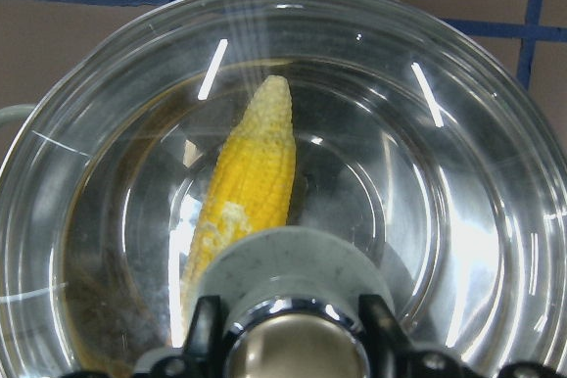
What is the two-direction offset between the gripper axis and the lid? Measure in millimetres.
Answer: 82 to the right, 47 up
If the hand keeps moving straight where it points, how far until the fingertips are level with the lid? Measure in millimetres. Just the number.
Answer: 87
